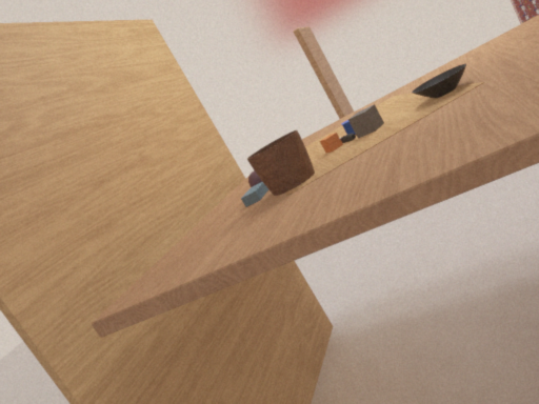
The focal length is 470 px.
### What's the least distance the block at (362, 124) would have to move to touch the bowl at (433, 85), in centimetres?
7

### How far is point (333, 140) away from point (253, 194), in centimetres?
21

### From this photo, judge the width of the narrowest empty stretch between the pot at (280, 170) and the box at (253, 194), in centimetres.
3

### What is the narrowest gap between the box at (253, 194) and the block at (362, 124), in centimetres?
21

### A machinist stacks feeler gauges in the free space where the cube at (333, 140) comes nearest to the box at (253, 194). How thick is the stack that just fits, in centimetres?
15

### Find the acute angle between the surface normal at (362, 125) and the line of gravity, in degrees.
90

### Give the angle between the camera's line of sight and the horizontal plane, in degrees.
10

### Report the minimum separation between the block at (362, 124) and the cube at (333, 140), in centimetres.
4

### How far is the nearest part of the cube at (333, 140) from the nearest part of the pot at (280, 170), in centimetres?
9

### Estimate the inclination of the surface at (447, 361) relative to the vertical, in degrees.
90

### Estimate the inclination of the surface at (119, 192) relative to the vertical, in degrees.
0

